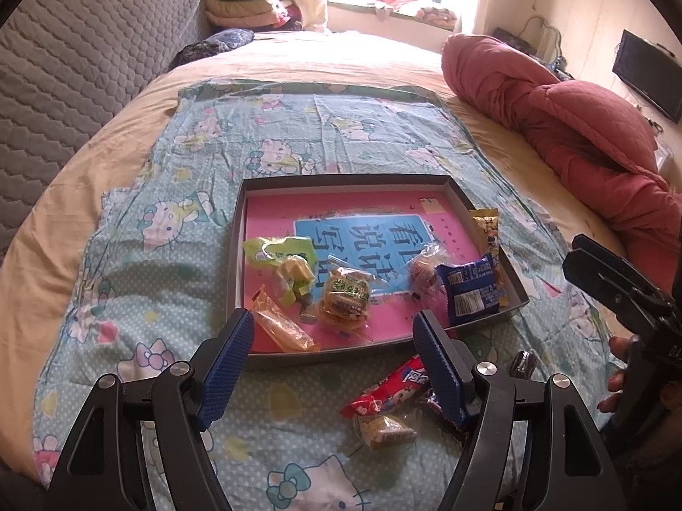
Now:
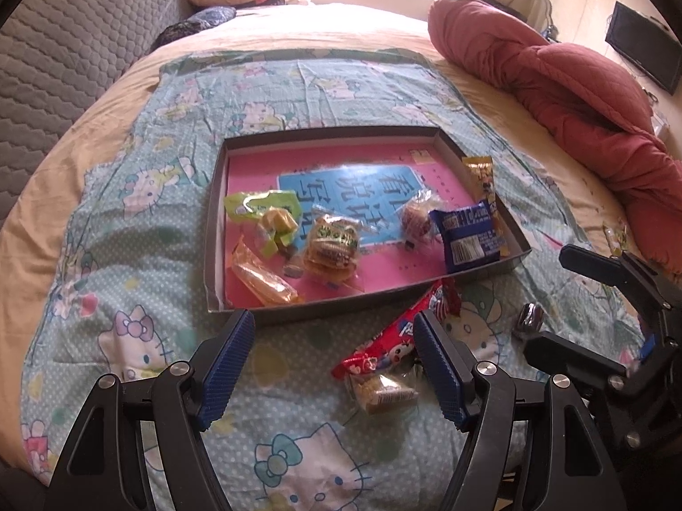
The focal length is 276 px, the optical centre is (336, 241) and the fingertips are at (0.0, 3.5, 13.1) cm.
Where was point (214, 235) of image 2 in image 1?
[234, 278]
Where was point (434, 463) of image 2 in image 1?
[427, 492]
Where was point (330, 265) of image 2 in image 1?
[343, 316]
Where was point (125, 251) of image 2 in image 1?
[144, 283]
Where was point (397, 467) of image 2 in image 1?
[394, 494]
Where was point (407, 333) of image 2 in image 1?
[410, 379]
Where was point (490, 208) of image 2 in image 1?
[493, 261]
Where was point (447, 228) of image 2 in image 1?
[452, 283]
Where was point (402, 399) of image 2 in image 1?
[402, 437]
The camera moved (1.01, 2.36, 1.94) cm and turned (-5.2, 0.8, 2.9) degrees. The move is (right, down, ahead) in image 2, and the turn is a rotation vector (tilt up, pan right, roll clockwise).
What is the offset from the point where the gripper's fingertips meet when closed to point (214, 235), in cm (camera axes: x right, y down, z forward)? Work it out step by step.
In image 1: (234, 278)
Lens distortion: too large to triangulate
Estimated depth ≈ 22.8 cm
Right of the camera ≈ -10.8 cm
Down from the camera ≈ -0.5 cm
From the fingertips = (right, down, depth) - fingertips = (-10.8, -0.5, 22.8) - (0.0, 3.5, 13.1) = (-10.8, -4.0, 9.7) cm
Is that point where the fingertips would close? no
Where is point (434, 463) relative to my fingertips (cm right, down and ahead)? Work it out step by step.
In image 1: (427, 492)
Lens distortion: too large to triangulate
Estimated depth ≈ 14.2 cm
Right of the camera ≈ 7.1 cm
Down from the camera ≈ 16.1 cm
From the fingertips = (right, down, depth) - fingertips = (7.1, 16.1, 14.2) - (0.0, 3.5, 13.1) = (7.1, 12.6, 1.1) cm
Is that point where the fingertips would close? no
